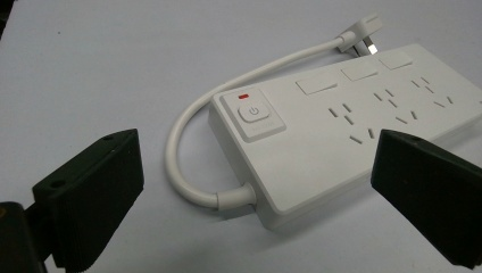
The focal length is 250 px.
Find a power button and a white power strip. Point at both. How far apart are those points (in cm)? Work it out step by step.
Power button: pixel (254, 110), depth ~ 15.4 cm
White power strip: pixel (297, 123), depth ~ 15.6 cm
Difference in the image plane ~ 2.8 cm
Depth difference = 15.6 - 15.4 = 0.2 cm
Total distance = sqrt(difference in the image plane**2 + depth difference**2) = sqrt(2.8**2 + 0.2**2) = 2.8 cm
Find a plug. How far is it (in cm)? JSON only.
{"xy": [368, 25], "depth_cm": 22.5}
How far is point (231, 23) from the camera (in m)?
0.26
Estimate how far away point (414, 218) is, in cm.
7.6
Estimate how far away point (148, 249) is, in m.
0.13
